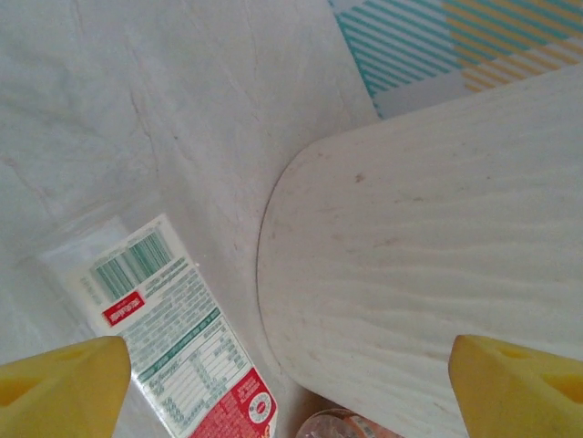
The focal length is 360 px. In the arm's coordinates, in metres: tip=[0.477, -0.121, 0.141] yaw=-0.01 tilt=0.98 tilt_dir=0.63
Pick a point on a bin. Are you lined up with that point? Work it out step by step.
Bin: at (428, 274)
Going straight down, the gripper lands at: (170, 325)
Error right in the picture ≈ 0.085 m
Error up in the picture ≈ 0.016 m
Picture right, in the arm's axes = (cos(yaw), sin(yaw)) = (cos(-0.01), sin(-0.01)) = (1.000, -0.010)
Picture up, in the arm's axes = (-sin(yaw), cos(yaw)) = (0.010, 1.000)
Move = error right · picture right + error up · picture up = 0.085 · (1.000, -0.010) + 0.016 · (0.010, 1.000) = (0.085, 0.015) m
Goal = tip + move = (0.477, -0.121) + (0.085, 0.015) = (0.562, -0.106) m
Distance to move = √(0.085² + 0.015²) = 0.086 m
Lined up (within 0.02 m)? 0.086 ≥ 0.02, so no
